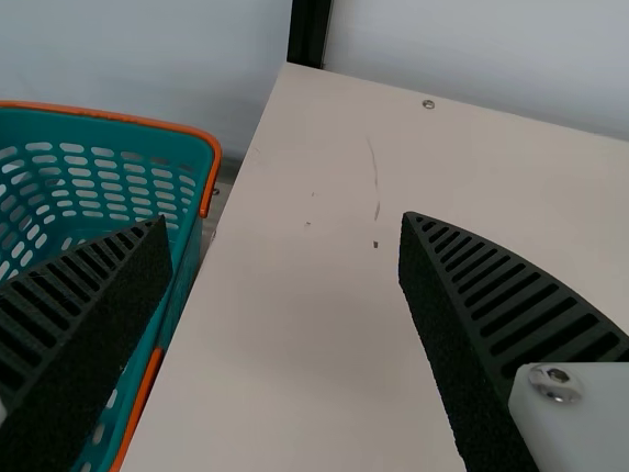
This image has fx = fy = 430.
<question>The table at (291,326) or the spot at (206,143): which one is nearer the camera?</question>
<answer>It's the table at (291,326).</answer>
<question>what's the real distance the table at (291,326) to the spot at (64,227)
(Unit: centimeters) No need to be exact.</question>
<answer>Around 42 centimeters, point to point.</answer>
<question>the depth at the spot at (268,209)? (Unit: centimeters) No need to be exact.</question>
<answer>36 centimeters.</answer>
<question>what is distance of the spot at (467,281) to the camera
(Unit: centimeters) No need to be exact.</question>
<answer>I'd estimate 9 centimeters.</answer>
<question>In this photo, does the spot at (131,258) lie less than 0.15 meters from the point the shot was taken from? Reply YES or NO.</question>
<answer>YES.</answer>
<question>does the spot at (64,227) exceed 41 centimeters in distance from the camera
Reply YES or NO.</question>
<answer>YES.</answer>
